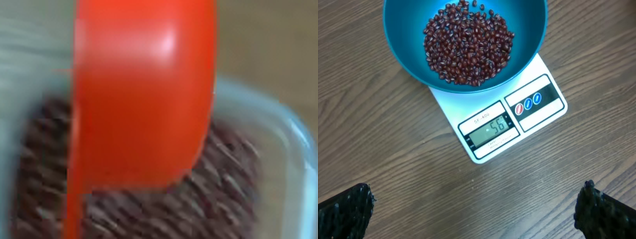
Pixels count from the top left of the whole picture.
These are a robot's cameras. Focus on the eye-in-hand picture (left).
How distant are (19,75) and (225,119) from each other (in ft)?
0.375

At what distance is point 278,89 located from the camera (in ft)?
1.133

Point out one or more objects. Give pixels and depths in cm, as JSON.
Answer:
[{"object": "orange scoop", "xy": [137, 55], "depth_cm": 9.9}]

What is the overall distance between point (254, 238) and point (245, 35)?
0.134 metres

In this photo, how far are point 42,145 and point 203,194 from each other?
91mm

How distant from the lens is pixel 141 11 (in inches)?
3.95

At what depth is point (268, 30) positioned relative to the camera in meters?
0.348

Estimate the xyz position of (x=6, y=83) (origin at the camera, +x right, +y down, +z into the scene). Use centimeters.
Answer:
(-8.5, -2.0, 27.4)

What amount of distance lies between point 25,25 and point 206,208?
5.58 inches

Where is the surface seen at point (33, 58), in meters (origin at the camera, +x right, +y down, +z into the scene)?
(-0.071, -0.034, 0.281)

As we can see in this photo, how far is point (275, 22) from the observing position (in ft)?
1.148

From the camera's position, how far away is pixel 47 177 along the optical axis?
0.777 ft

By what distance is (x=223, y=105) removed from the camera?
253 millimetres

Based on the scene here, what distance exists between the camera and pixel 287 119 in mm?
255

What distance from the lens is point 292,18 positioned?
356 millimetres
